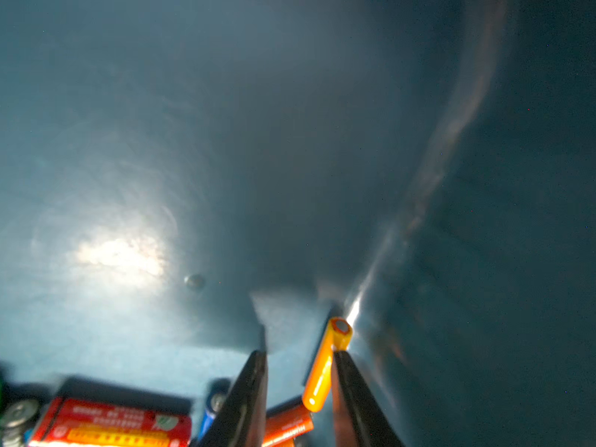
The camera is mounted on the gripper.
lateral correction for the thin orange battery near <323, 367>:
right
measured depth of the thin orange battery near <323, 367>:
4 inches
